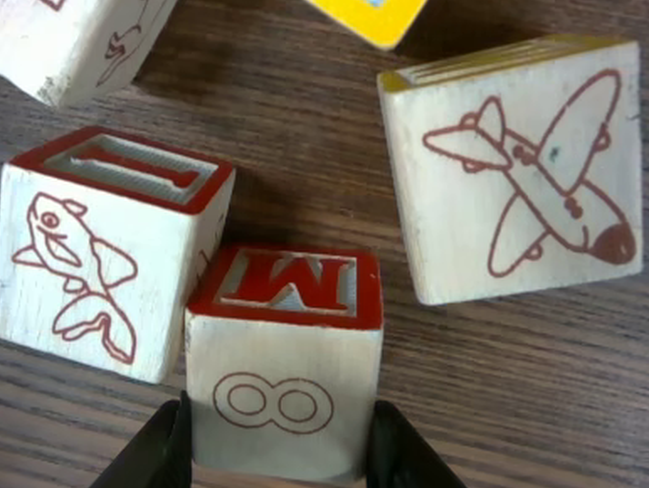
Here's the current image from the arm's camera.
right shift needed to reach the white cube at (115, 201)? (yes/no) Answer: No
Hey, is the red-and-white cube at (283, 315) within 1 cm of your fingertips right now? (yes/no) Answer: No
